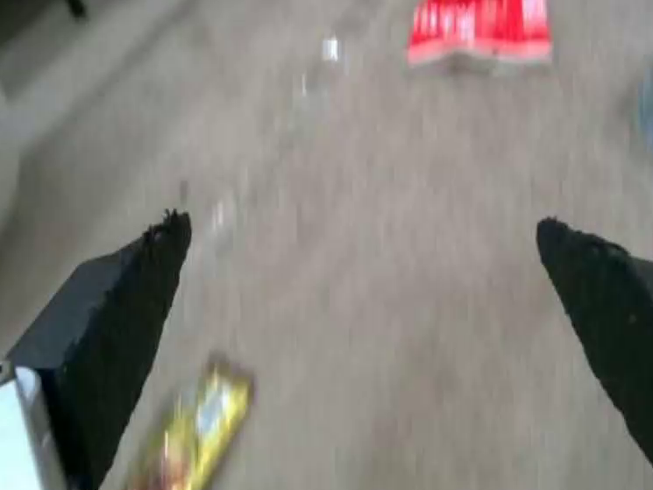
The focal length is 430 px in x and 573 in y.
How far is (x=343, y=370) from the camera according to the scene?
0.355 metres

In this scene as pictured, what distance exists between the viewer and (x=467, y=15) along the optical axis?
0.490 meters

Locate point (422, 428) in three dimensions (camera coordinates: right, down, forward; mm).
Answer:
(73, 103, 321)

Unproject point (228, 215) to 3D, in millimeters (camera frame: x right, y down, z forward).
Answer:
(-106, -25, 463)

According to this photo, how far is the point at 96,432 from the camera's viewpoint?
7.9cm

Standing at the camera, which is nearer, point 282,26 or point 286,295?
point 286,295

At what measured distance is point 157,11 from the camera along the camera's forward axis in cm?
71.7

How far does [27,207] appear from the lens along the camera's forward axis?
542 mm

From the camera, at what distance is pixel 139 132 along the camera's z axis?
1.862 feet

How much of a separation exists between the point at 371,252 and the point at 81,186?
15.08 inches

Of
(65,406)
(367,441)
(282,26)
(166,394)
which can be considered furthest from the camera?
(282,26)

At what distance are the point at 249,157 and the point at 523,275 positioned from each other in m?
0.309

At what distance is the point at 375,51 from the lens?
1.785 ft

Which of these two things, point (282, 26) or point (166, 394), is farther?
point (282, 26)

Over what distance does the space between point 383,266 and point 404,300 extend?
0.107ft

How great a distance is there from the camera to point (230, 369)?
375 mm

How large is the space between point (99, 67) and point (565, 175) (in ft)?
2.182

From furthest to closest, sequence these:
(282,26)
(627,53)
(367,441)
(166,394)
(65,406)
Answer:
(282,26)
(627,53)
(166,394)
(367,441)
(65,406)

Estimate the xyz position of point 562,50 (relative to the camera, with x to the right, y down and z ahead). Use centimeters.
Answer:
(26.9, -16.7, 47.5)

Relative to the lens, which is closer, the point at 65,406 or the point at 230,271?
the point at 65,406

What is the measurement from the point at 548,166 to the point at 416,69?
180mm

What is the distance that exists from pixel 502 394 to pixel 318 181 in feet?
0.788

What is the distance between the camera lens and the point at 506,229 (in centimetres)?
38.4
